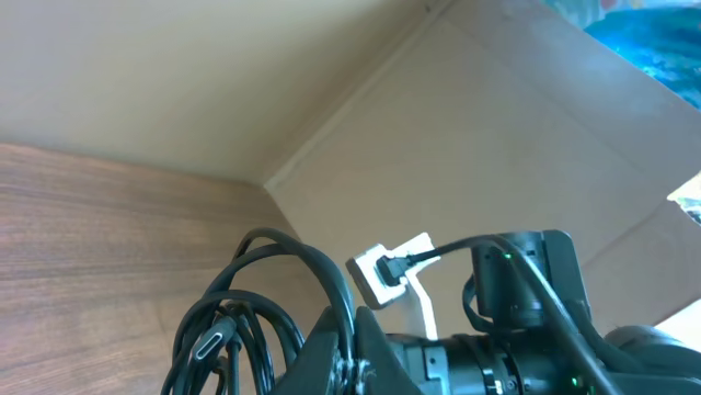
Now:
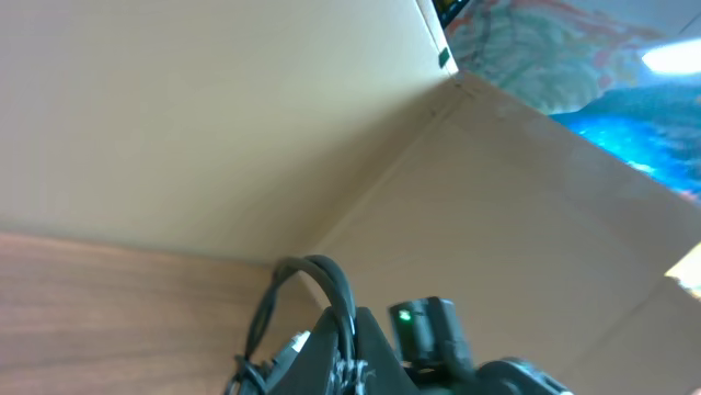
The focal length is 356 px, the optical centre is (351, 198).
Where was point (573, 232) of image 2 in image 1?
[574, 150]
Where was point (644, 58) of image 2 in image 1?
out of view
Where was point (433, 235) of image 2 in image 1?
[419, 151]
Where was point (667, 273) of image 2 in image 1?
[669, 197]
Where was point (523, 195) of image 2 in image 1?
[523, 108]
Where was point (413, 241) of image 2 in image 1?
[396, 158]
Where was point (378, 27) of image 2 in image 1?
out of view
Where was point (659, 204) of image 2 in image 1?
[676, 120]
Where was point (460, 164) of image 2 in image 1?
[455, 71]
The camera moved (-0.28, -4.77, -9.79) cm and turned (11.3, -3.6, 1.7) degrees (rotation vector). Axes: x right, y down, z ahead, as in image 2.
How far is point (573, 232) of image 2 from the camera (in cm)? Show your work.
Match in image 1: (574, 150)
Lens distortion: small
Without the rotation = (574, 150) rotated by (-11.3, 3.6, -1.7) degrees = (604, 213)
Shift in x = 604 − 573 = 31 px
Pixels from centre = 604 − 351 = 253 px
Depth = (focal length × move right − pixels from centre × move ahead) / shift = (356 × (-0.28) − 253 × (-9.79)) / 31 = (-99.68 − (-2476.87)) / 31 = 2377.19 / 31 = 76.7 cm
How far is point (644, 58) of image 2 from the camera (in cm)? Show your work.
Match in image 1: out of view, so can't triangulate
Depth by eye ≈ 218.0 cm
